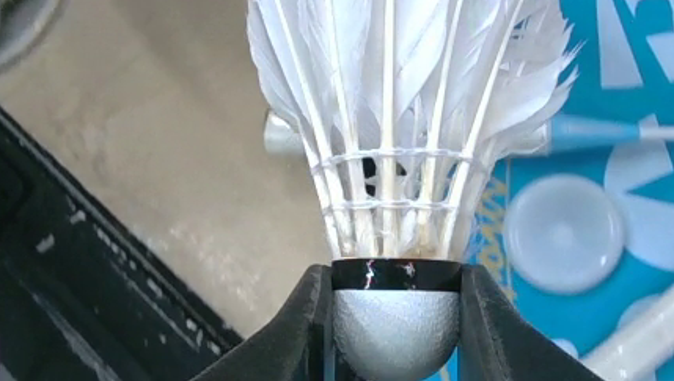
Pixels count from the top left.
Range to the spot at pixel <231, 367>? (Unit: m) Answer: About 0.090m.
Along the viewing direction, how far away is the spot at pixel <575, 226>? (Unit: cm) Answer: About 36.1cm.
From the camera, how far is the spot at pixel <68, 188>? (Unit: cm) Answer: About 47.6cm.
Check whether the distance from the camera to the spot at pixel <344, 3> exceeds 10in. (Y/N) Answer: N.
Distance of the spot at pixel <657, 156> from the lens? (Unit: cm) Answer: About 35.7cm.
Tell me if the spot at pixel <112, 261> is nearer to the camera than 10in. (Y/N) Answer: N.
